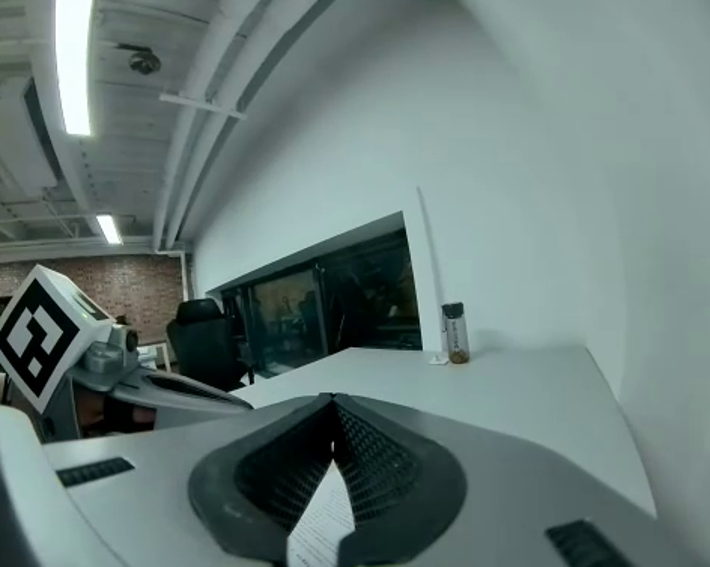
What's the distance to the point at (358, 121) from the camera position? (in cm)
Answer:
The depth is 107 cm.
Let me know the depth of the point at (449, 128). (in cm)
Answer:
Somewhere near 79 cm.
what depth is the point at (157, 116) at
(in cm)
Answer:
Estimated at 138 cm.
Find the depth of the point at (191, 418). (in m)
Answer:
I'd say 0.11 m.
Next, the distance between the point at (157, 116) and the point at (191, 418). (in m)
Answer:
Somewhere around 2.73 m.
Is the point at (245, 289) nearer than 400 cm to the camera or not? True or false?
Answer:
True.
